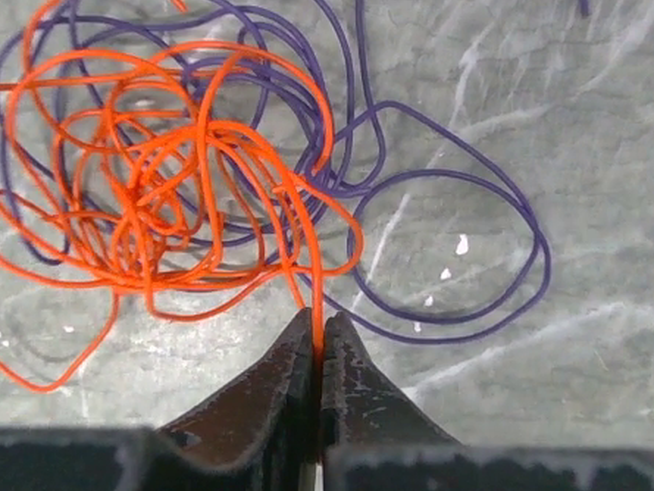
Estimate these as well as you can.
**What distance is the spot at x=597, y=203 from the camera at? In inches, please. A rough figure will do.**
8

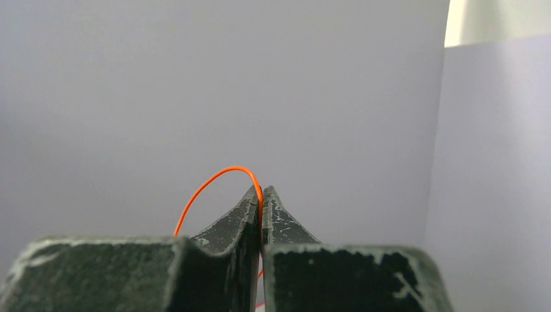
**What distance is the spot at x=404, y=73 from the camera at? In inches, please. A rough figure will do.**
31

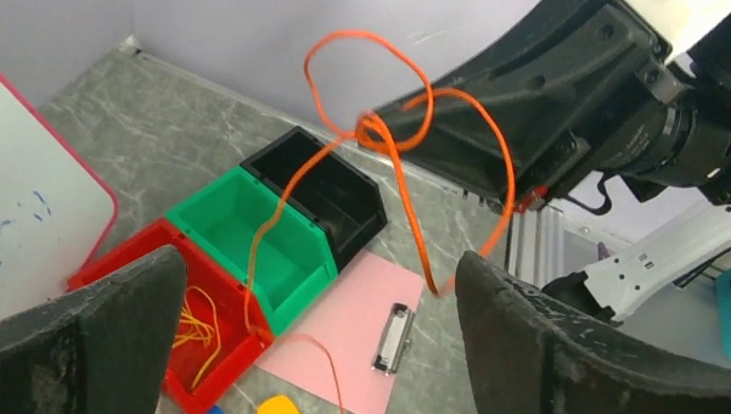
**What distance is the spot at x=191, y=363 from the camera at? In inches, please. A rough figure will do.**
22

